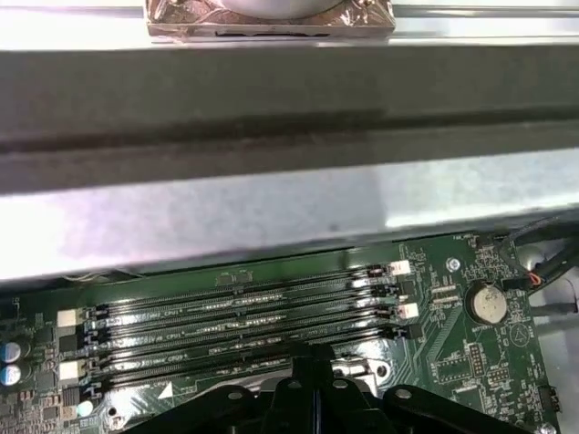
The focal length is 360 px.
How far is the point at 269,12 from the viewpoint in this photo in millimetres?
224

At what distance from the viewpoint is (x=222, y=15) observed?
0.733ft

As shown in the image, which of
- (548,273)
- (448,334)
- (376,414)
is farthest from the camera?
(548,273)

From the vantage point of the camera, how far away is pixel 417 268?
198 millimetres

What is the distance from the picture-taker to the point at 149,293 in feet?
0.557

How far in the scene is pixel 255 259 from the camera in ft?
0.600

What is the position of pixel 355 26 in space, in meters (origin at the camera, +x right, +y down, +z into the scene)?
(0.043, -0.126, 0.239)

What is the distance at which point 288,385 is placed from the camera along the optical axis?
10.7cm

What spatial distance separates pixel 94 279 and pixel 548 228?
0.271 metres

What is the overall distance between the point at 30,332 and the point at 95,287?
0.033 m

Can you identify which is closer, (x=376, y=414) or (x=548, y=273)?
(x=376, y=414)

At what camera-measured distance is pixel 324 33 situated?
0.793ft

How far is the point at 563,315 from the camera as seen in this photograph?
0.226m

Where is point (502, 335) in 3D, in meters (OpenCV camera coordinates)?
(0.120, 0.067, 0.200)

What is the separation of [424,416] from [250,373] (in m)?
0.094

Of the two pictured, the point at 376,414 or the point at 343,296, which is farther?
the point at 343,296

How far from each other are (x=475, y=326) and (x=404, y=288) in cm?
5.8

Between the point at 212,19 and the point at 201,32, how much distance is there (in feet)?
0.035

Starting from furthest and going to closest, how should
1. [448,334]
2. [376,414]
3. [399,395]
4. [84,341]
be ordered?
[448,334]
[84,341]
[399,395]
[376,414]

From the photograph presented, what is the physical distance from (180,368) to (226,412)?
0.275 feet

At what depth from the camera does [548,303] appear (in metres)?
0.227

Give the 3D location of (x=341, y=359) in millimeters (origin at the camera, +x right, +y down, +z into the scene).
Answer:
(26, 71, 178)

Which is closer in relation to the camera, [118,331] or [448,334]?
[118,331]
